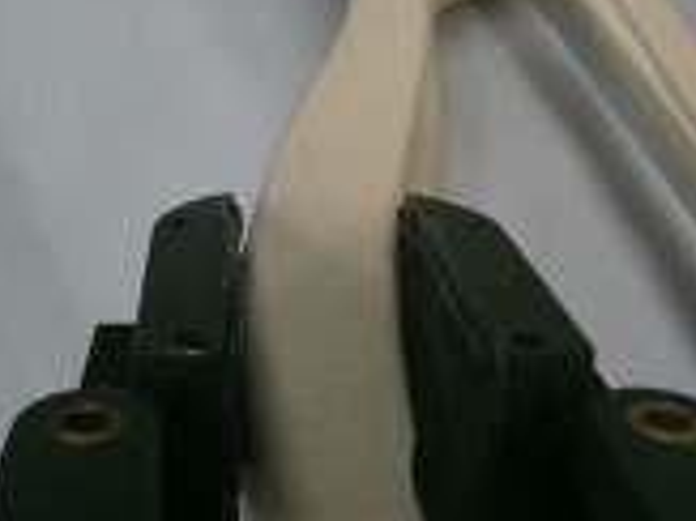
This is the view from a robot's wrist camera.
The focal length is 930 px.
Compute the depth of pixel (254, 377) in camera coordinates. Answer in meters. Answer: about 0.090m
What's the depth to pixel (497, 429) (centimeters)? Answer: about 7.4cm
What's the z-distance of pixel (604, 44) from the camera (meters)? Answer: about 0.138m
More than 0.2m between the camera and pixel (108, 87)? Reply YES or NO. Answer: NO
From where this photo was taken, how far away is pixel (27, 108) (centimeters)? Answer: about 16.4cm
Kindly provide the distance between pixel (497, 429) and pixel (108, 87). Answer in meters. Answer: about 0.113m
